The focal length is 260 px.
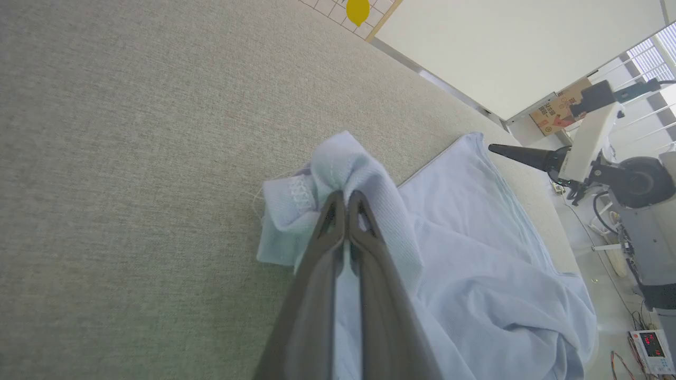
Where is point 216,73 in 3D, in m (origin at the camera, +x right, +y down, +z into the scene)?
(-0.088, -0.079, 0.187)

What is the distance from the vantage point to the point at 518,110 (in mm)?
1513

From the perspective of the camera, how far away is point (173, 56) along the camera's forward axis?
174 millimetres

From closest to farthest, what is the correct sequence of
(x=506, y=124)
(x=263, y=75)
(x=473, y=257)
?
(x=263, y=75)
(x=473, y=257)
(x=506, y=124)

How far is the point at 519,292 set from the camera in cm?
28.0

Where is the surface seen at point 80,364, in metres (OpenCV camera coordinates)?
(-0.108, 0.077, 0.099)

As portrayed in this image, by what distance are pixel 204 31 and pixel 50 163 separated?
140mm

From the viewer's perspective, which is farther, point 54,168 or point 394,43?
point 394,43

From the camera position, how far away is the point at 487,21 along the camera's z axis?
1.017m

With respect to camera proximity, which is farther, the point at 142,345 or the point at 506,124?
the point at 506,124

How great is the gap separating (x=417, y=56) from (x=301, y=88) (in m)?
1.114

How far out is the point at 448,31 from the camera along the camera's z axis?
1.052 meters

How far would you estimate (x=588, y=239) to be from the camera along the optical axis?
1.875m

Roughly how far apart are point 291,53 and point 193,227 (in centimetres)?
18.4

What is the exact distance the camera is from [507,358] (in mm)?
213

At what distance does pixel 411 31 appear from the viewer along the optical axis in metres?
1.043

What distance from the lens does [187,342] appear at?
122 mm

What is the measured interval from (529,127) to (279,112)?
2700 mm

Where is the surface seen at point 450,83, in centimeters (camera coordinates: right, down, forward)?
(57.5, -49.9, 130.1)

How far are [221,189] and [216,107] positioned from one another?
60 mm

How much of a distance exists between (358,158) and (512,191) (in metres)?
0.402

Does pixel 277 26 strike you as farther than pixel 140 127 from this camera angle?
Yes

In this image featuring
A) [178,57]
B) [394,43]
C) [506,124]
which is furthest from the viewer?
[506,124]
